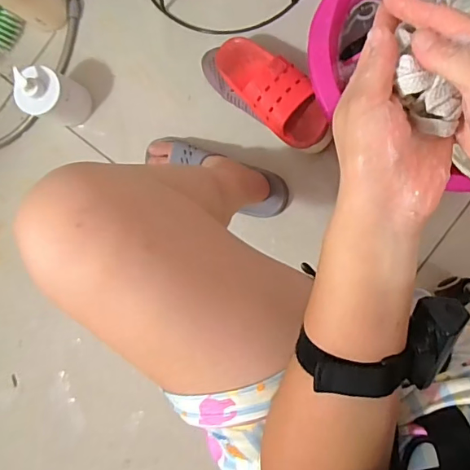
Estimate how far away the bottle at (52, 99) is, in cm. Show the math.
Edges: (13, 84), (92, 106)
Actual size ≈ 14.3 cm
Apparent size = sqrt((92 - 13)^2 + (106 - 84)^2) = 82 px
Focal length ≈ 460 px
Distance = focal length * actual size / apparent size = 460 * 14.3 / 82 = 80.2 cm
